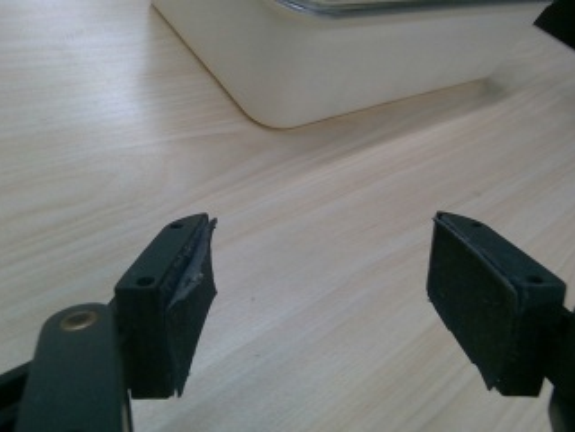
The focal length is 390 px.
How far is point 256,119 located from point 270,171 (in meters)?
0.040

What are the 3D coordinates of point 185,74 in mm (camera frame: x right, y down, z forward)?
(-68, -95, 260)

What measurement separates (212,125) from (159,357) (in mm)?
186

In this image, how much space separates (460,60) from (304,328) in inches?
10.02

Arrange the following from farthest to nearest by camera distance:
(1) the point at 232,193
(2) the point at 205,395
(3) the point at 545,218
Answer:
1. (3) the point at 545,218
2. (1) the point at 232,193
3. (2) the point at 205,395

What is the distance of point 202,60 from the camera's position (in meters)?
0.267

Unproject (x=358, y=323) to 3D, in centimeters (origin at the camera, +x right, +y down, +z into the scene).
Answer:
(3.3, 4.9, 18.0)

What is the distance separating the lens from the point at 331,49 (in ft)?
0.676

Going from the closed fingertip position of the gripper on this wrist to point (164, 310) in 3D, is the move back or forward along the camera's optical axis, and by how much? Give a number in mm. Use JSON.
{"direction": "back", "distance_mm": 45}

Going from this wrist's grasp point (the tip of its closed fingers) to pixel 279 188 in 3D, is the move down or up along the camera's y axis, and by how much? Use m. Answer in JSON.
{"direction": "up", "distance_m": 0.023}

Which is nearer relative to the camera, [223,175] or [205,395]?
[205,395]

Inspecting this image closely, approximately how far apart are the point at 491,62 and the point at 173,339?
1.230 feet

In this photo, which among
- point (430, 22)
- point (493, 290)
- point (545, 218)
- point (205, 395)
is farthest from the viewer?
point (545, 218)

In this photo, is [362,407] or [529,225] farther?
[529,225]

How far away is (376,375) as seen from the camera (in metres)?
0.166

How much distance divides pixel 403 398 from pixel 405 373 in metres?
0.011

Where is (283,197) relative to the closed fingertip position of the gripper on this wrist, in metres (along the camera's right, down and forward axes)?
(-0.011, -0.018, 0.102)

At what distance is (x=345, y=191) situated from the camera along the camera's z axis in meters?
0.230

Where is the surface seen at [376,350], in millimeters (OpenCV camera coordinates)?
(40, 60, 173)

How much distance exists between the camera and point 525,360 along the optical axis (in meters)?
0.070

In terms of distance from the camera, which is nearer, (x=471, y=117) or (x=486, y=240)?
(x=486, y=240)

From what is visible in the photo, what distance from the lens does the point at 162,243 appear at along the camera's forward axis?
0.274 ft

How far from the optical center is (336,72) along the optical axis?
22.7 cm

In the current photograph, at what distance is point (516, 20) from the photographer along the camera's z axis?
308mm

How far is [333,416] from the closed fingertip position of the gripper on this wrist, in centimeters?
8.1

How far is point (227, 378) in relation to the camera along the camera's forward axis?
150mm

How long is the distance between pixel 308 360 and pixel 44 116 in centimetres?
18.6
